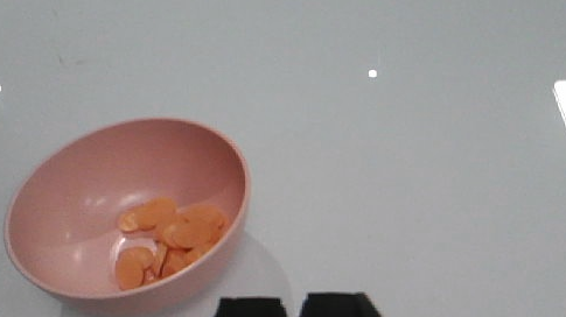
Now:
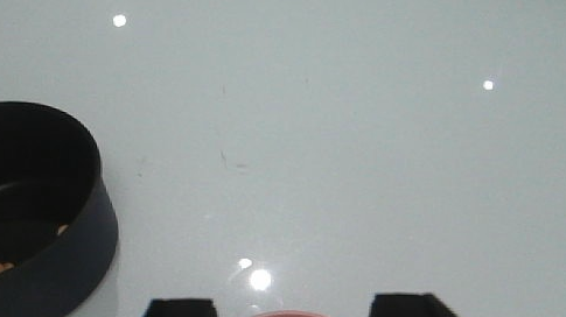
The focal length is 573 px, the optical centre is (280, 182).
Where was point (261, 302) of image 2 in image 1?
hidden
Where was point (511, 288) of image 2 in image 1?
[353, 86]
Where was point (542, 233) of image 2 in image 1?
[374, 41]
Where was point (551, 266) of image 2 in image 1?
[386, 62]
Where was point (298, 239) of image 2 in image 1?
[148, 98]
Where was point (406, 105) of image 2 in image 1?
out of view
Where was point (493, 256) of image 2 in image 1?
[333, 68]
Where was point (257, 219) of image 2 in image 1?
[105, 93]
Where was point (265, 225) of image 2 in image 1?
[114, 95]
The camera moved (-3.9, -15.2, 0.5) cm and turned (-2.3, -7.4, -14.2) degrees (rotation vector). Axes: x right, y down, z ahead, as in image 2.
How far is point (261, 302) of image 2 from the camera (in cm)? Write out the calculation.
In image 1: hidden, so can't triangulate
Depth by eye ≈ 43.6 cm
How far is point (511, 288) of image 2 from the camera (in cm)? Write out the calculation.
In image 1: (353, 86)
Lens distortion: small
Without the rotation = (353, 86) rotated by (2.3, 7.4, 14.2) degrees = (455, 90)
Parallax in y = 90 − 288 = -198 px
Pixels from centre = 90 − 182 = -92 px
Depth = (focal length × move down − pixels from centre × move ahead) / parallax = (573 × (-15.2) − (-92) × 0.5) / (-198) = (-8709.6 − (-46)) / (-198) = -8663.6 / (-198) = 43.8 cm
